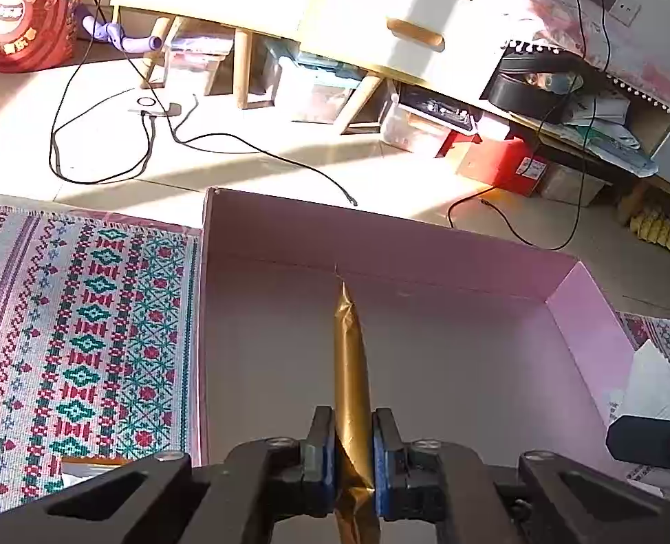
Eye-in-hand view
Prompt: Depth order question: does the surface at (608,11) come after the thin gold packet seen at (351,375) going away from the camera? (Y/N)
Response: Y

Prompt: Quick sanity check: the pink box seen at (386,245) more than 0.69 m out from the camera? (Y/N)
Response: N

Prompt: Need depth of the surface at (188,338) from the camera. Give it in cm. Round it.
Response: Roughly 24 cm

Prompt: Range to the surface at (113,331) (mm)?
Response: Roughly 222 mm

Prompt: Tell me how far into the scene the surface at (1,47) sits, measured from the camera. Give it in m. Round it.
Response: Roughly 0.86 m

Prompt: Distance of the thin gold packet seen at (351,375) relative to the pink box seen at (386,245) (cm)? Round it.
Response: Roughly 17 cm

